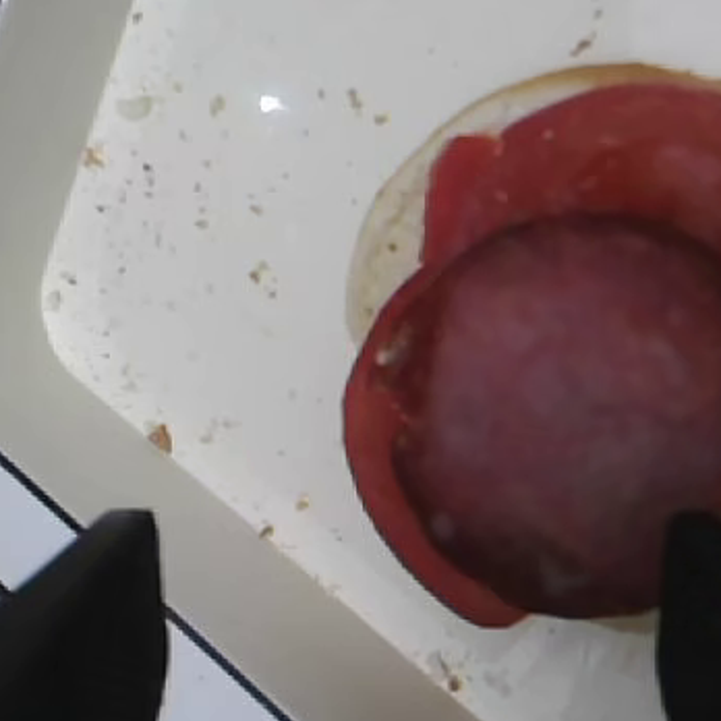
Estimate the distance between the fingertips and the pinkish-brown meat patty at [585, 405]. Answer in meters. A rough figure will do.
Approx. 0.04 m
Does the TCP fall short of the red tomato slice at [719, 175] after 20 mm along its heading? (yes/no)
Yes
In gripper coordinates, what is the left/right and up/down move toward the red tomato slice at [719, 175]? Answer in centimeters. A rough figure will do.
4 cm to the right, 4 cm up
